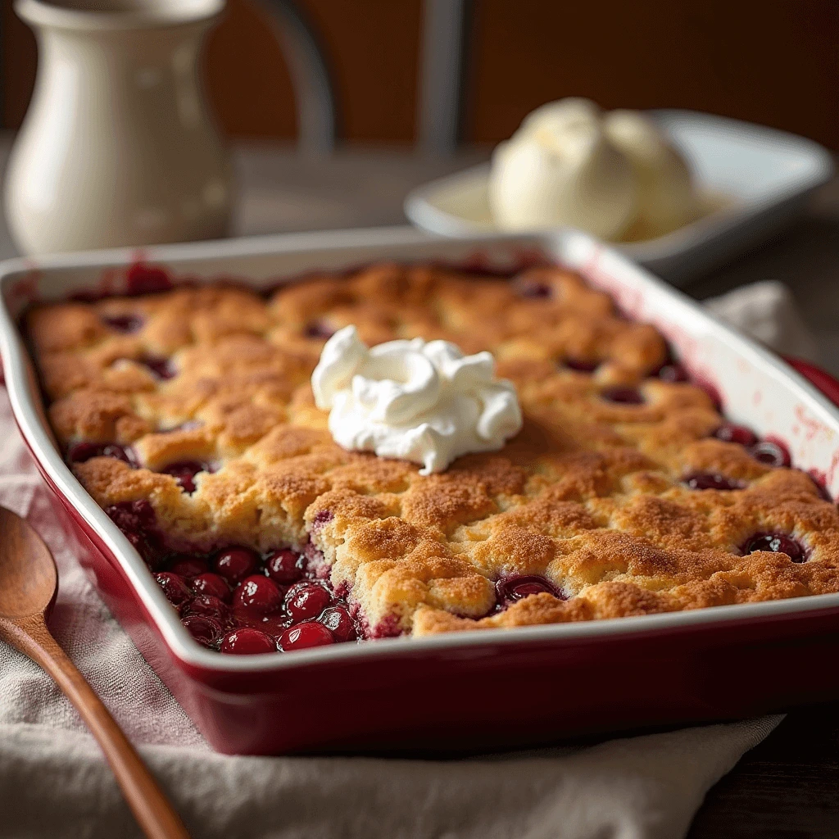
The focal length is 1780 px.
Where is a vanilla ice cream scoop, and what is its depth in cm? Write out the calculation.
Position in the image: (590, 174)
Edges: (492, 164), (692, 185)
Size in the image = sqrt((692 - 492)**2 + (185 - 164)**2) = 201 px
Real size ~ 9.6 cm
Distance = focal length * real size / size in the image = 1780 * 9.6 / 201 = 85.0 cm
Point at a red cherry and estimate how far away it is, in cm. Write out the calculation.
Position in the image: (524, 587)
Edges: (495, 588), (553, 586)
Size in the image = sqrt((553 - 495)**2 + (588 - 586)**2) = 58 px
Real size ~ 1.7 cm
Distance = focal length * real size / size in the image = 1780 * 1.7 / 58 = 52.2 cm
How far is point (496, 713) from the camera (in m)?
0.487
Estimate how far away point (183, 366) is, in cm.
66.6
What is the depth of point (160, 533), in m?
0.574
